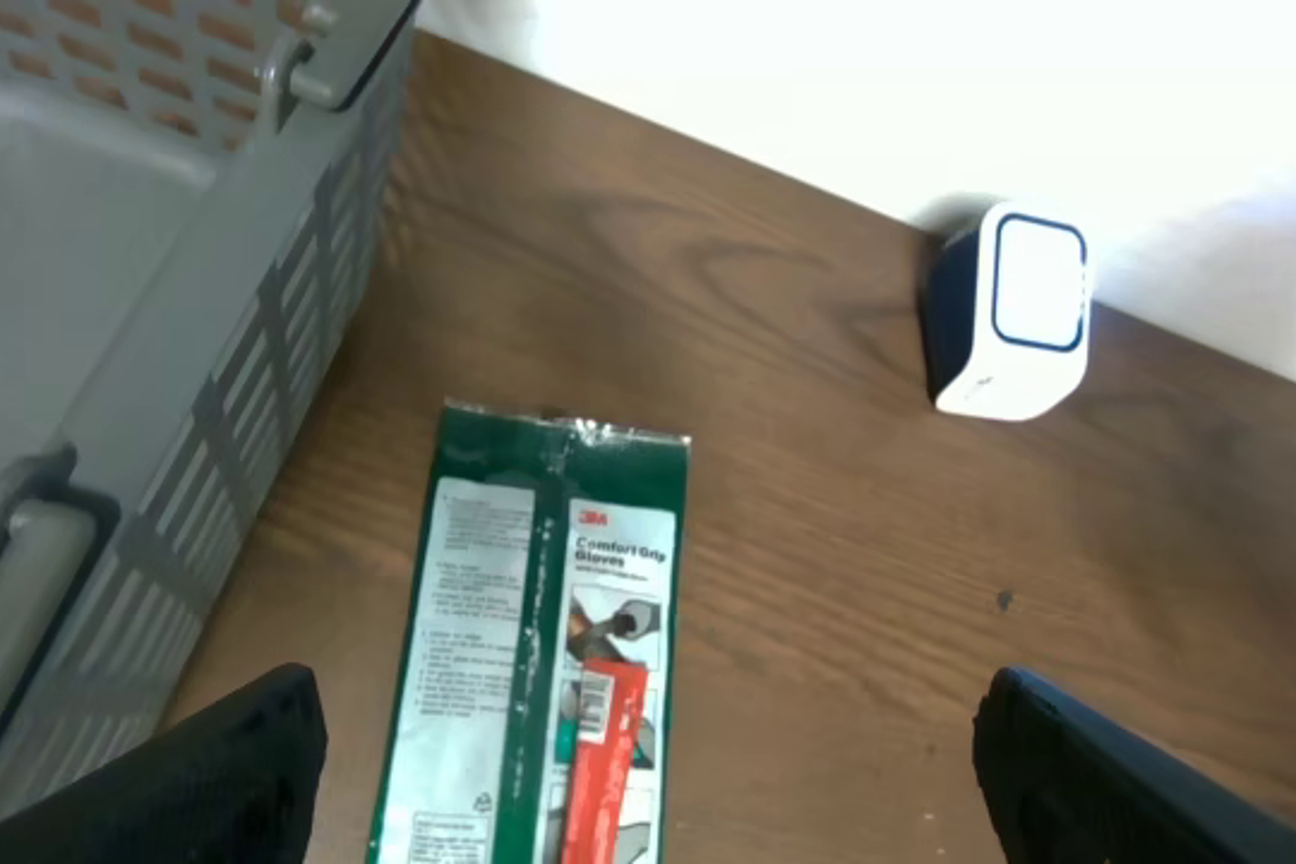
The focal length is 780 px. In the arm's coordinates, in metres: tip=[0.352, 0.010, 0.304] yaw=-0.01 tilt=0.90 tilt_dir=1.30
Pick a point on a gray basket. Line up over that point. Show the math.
Gray basket: pixel (135, 313)
Going straight down, the gripper lands at: (437, 751)
Gap right in the picture ~ -0.104 m
Gap up in the picture ~ 0.103 m
Picture right, in the arm's axes = (cos(yaw), sin(yaw)) = (cos(-0.01), sin(-0.01)) = (1.000, -0.010)
Picture up, in the arm's axes = (-sin(yaw), cos(yaw)) = (0.010, 1.000)
Move = gap right * picture right + gap up * picture up = -0.104 * (1.000, -0.010) + 0.103 * (0.010, 1.000) = (-0.103, 0.104) m
New position = tip + move = (0.352, 0.010) + (-0.103, 0.104) = (0.249, 0.114) m
Length of the move = sqrt((-0.103)**2 + 0.104**2) = 0.146 m
Lined up before moving (within 0.02 m)? 0.146 >= 0.02, so no
